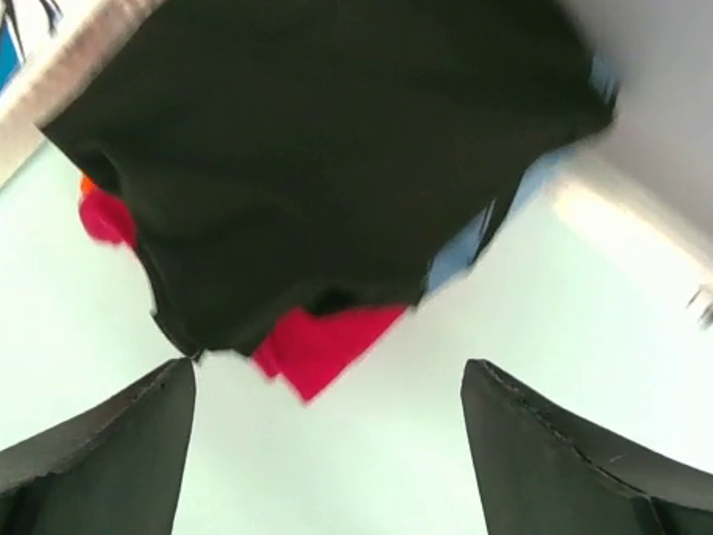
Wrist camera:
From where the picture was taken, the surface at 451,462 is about 391 mm away.
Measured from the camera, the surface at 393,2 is 283 mm away.
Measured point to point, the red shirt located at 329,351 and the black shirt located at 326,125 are 140 mm apart.
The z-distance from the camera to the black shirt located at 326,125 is 268 mm.
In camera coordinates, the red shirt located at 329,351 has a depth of 354 mm.
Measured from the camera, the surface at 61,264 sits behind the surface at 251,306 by 186 mm.
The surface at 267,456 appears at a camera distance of 410 mm.
